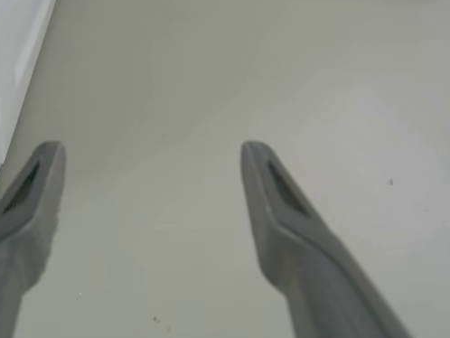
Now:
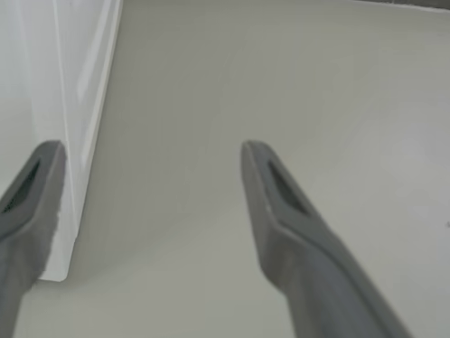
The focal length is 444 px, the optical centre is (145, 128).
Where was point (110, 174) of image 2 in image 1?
[48, 99]
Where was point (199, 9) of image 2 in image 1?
out of view
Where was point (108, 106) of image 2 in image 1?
[54, 24]
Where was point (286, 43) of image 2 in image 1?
out of view
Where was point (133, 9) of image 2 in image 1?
out of view
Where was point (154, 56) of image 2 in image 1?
out of view
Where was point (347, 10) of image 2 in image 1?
out of view
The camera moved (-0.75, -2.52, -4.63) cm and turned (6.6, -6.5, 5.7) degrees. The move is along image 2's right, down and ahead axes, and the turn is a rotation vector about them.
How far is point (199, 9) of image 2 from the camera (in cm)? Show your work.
Match in image 1: out of view, so can't triangulate
Depth ≈ 79.1 cm
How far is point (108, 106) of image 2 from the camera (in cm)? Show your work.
Match in image 1: (54, 24)
Lens distortion: small
Without the rotation = (54, 24) rotated by (-6.6, 6.5, -5.7) degrees = (100, 85)
Parallax in y = 85 - 106 = -21 px
Pixels from centre = 85 - 128 = -43 px
Depth = (focal length * move down - pixels from centre * move ahead) / parallax = (444 * (-2.52) - (-43) * (-4.63)) / (-21) = (-1118.88 - 199.09) / (-21) = -1317.97 / (-21) = 62.8 cm
